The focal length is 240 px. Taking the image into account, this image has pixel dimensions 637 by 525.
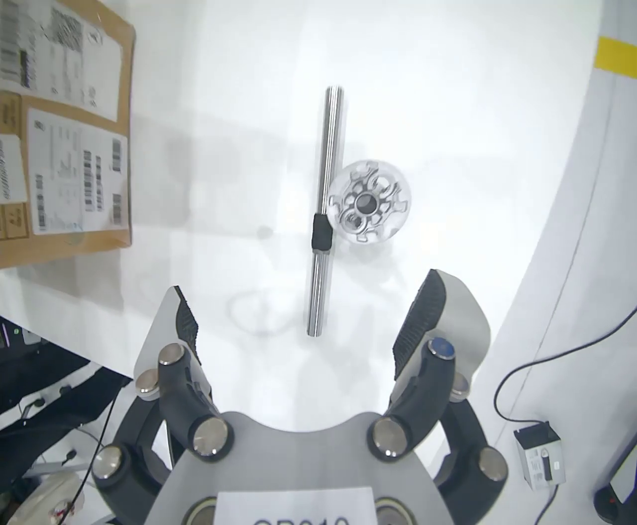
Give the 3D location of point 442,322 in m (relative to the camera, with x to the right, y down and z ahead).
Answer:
(0.045, 0.020, 0.081)

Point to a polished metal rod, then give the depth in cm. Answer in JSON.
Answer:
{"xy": [326, 149], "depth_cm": 21.5}

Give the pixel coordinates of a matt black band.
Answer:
(322, 232)

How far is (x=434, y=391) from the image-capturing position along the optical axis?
68 millimetres

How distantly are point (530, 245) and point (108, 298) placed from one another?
477mm

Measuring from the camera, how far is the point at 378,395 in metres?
0.260

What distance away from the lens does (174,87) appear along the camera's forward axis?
0.234m

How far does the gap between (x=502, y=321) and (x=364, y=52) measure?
0.270 m

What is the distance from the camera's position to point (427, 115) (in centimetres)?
19.5

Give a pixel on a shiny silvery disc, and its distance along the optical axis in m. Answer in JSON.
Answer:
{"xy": [370, 201], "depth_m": 0.170}

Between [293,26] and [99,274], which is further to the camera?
[99,274]

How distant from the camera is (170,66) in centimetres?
23.0

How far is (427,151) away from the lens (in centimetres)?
20.1

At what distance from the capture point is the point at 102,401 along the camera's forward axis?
77.6cm

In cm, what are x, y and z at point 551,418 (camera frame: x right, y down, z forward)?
(85.2, 54.6, 77.5)

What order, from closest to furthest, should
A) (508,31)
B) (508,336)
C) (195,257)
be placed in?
(508,31) → (195,257) → (508,336)

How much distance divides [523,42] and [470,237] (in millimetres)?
165

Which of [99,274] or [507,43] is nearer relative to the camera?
[507,43]

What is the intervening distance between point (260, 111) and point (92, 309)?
0.341 metres

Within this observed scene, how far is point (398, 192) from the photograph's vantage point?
0.164 metres
